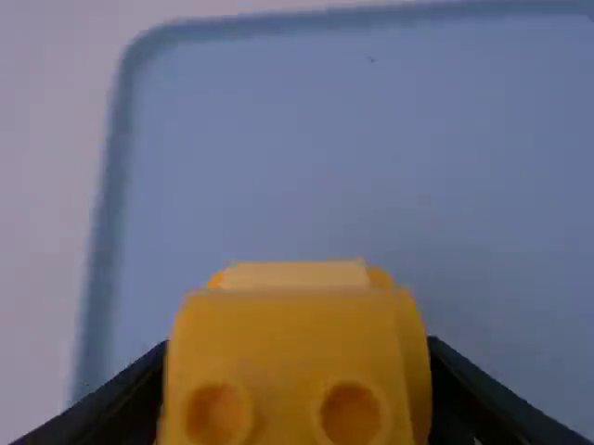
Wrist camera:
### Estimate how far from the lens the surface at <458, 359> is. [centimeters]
7.7cm

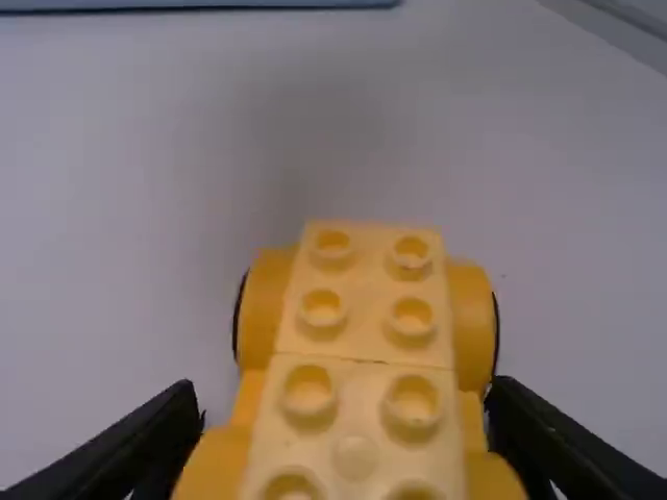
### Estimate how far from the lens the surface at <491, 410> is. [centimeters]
9.3cm

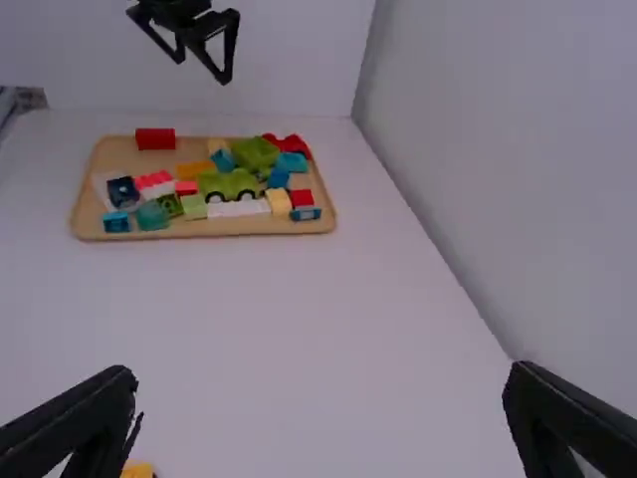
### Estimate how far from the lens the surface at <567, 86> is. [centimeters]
42.2cm

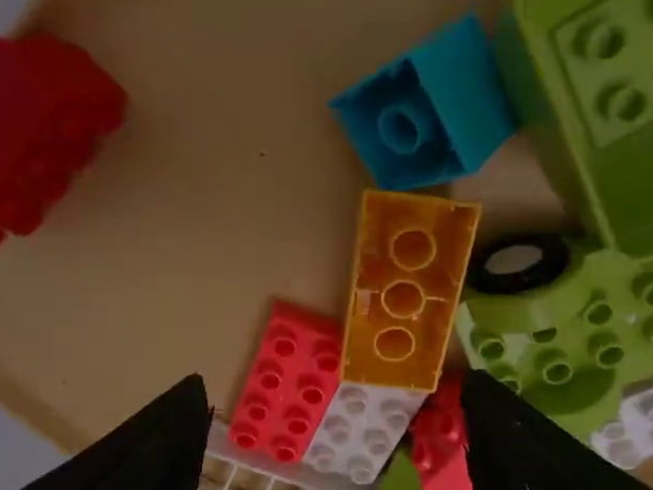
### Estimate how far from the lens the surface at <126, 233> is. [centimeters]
14.6cm

